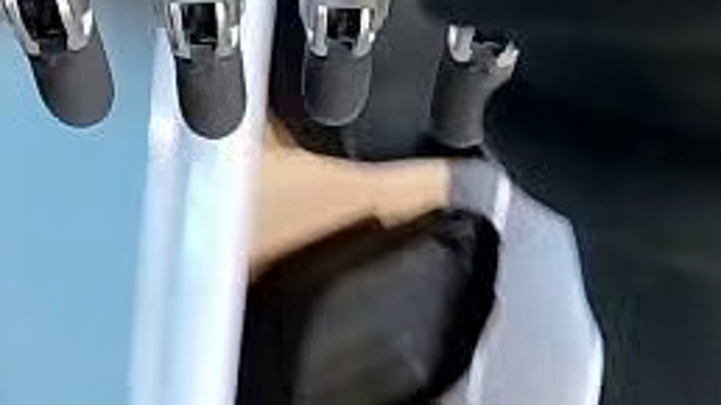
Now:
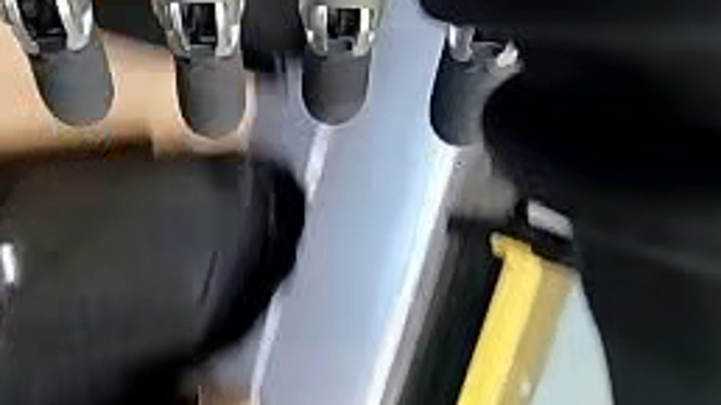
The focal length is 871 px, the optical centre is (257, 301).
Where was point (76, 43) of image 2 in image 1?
on the gripper
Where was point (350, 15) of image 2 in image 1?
on the gripper
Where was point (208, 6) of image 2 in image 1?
on the gripper
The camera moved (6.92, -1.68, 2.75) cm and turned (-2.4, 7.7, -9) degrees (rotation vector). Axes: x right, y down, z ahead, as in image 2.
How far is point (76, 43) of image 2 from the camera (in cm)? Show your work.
Match in image 1: it moves with the camera, so can't triangulate
Depth ≈ 15.0 cm
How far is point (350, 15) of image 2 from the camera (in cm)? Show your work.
Match in image 1: it moves with the camera, so can't triangulate
Depth ≈ 15.4 cm
